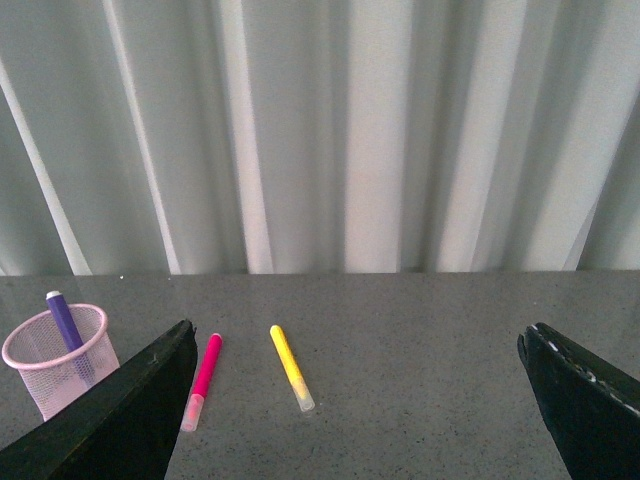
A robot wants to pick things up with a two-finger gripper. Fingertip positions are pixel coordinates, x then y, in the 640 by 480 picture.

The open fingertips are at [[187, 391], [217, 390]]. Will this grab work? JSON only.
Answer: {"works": true}

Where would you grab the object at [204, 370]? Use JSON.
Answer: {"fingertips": [[192, 375], [221, 375]]}

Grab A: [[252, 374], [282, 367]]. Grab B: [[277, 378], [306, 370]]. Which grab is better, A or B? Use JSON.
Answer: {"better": "B", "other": "finger_hits_object"}

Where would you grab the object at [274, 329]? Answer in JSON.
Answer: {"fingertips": [[273, 369], [302, 360]]}

